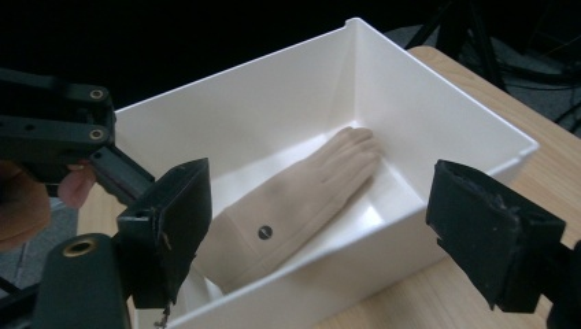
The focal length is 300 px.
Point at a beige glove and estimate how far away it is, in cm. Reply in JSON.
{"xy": [302, 196], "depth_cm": 31.9}
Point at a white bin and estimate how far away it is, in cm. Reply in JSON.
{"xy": [437, 117], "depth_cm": 25.0}
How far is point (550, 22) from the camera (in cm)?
107.7
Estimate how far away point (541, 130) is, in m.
0.364
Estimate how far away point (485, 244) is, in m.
0.075
